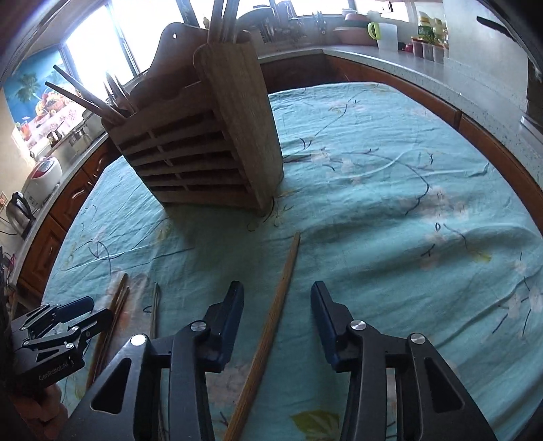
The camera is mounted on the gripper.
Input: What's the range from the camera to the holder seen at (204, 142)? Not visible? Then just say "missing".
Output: 0.128 m
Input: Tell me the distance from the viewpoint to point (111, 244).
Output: 0.213 m
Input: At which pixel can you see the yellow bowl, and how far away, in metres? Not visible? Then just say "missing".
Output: missing
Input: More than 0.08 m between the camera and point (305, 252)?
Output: yes
